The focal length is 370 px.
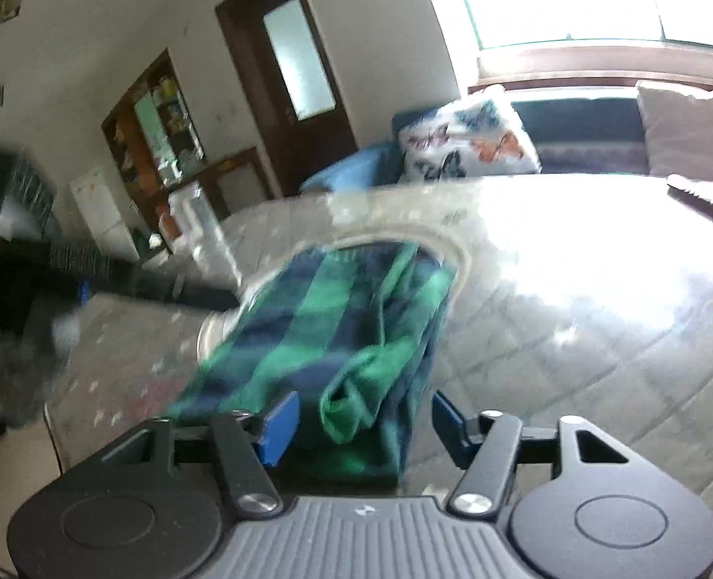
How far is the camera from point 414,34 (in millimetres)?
1685

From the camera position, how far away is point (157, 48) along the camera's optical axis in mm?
2621

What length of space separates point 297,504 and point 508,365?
0.218 metres

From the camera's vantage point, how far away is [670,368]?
0.176 meters

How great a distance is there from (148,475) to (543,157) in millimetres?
1897

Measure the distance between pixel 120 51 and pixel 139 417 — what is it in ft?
14.881

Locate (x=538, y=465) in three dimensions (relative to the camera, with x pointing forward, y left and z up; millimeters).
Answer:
(164, -99, -94)

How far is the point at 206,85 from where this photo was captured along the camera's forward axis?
2644 mm

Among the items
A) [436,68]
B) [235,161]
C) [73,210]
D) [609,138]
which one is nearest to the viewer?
[609,138]

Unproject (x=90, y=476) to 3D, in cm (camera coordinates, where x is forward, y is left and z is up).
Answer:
(5.1, 5.3, -3.6)

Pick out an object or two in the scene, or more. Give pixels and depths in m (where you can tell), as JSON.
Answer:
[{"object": "green plaid garment", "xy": [335, 331]}, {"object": "quilted table cover", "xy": [586, 360], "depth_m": 0.214}]

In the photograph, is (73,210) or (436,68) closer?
(436,68)

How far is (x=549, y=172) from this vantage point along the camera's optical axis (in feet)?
4.744

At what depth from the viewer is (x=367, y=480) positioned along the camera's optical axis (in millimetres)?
190

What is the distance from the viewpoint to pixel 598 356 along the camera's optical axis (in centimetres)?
21.3

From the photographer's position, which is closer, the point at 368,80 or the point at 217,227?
the point at 217,227

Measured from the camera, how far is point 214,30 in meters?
2.262

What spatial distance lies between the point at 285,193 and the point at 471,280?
276.6 cm
